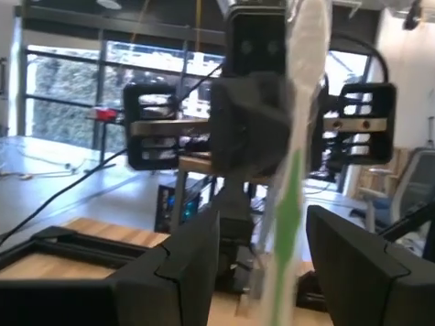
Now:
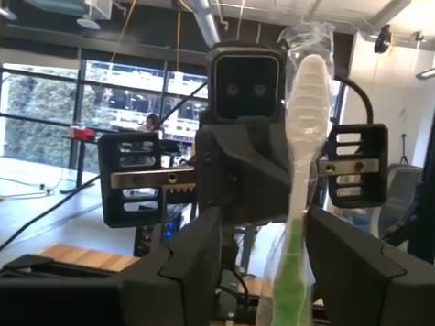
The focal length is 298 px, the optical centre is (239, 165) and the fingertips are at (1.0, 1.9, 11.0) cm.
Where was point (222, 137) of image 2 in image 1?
[233, 89]
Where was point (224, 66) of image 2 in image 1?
[240, 23]
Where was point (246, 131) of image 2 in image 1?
[257, 84]
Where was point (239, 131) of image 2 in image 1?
[249, 83]
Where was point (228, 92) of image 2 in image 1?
[243, 49]
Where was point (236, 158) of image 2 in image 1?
[245, 109]
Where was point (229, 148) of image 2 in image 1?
[239, 99]
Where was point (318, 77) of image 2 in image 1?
[317, 17]
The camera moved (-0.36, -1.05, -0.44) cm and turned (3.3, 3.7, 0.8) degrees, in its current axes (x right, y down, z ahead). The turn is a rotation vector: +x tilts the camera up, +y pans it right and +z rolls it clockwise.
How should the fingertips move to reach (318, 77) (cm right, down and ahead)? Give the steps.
Match in image 1: (317, 17)
Lens distortion: small
Corrected for the turn = (317, 17) rotated by (-3.3, -3.7, -0.8) degrees = (293, 39)
Parallax in y = 39 - 77 = -38 px
Pixels from centre = 39 - 165 = -126 px
Depth = (focal length · move down - pixels from centre · move ahead) / parallax = (298 · (-1.05) - (-126) · (-0.44)) / (-38) = (-312.9 - 55.44) / (-38) = -368.34 / (-38) = 9.7 cm
Right of the camera = (x - centre x) · depth / focal length = (318 - 239) · 9.7 / 298 = 2.6 cm
Down from the camera = (y - centre y) · depth / focal length = (77 - 165) · 9.7 / 298 = -2.9 cm
From the fingertips = (right, down, depth) - fingertips = (2.6, -2.9, 9.7) - (1.0, 1.9, 11.0) = (1.6, -4.8, -1.3) cm
Between the fingers? no
